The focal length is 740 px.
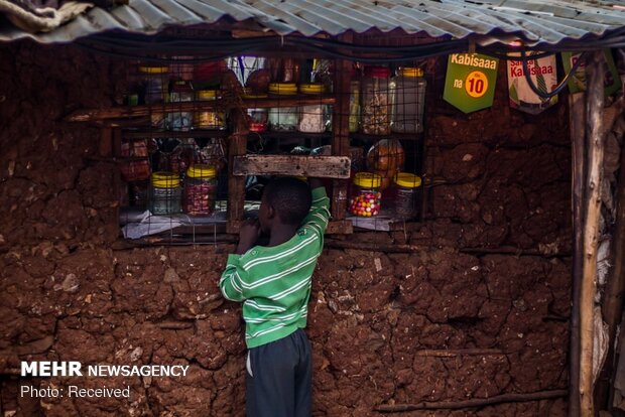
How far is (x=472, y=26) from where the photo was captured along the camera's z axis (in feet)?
11.4

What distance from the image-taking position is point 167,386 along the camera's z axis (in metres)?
4.52

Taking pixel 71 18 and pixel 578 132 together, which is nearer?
pixel 71 18

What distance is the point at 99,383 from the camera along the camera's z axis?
4430 millimetres

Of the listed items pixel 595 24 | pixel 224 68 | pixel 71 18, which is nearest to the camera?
pixel 71 18

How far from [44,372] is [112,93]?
5.55 ft

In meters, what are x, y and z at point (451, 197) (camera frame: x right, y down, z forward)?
(0.90, -0.07, 4.78)

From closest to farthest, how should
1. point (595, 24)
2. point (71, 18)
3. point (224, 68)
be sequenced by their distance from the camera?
point (71, 18) < point (595, 24) < point (224, 68)

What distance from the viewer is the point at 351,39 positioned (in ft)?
14.2

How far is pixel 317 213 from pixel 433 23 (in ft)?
4.48

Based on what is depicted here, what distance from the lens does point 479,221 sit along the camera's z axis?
15.9 feet

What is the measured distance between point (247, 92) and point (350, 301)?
147 cm

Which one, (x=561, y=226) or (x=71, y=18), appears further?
(x=561, y=226)

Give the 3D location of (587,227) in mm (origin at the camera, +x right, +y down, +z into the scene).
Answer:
(1489, 101, 3988)

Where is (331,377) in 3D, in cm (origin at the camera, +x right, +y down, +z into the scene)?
(12, 110, 477)

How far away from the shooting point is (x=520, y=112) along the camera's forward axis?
4.77 m

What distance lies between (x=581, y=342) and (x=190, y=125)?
8.49 ft

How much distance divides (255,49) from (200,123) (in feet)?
3.59

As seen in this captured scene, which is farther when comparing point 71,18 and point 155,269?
point 155,269

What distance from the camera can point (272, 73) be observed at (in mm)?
4543

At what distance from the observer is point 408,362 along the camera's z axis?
15.9ft

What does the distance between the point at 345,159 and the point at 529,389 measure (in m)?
2.09

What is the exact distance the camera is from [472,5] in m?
4.28
